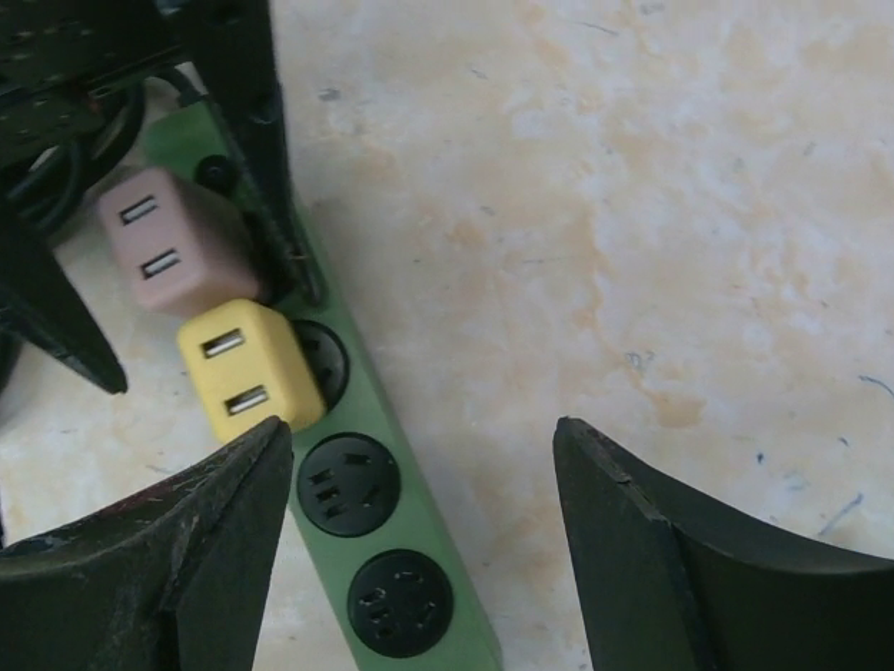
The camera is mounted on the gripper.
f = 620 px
From the jaws, the green power strip at (382, 550) is off to the left as seen in the photo.
Vertical direction in the photo, the yellow plug at (252, 378) to the green power strip at (382, 550): down.
The gripper lines up with the yellow plug at (252, 378) by moving to the left.
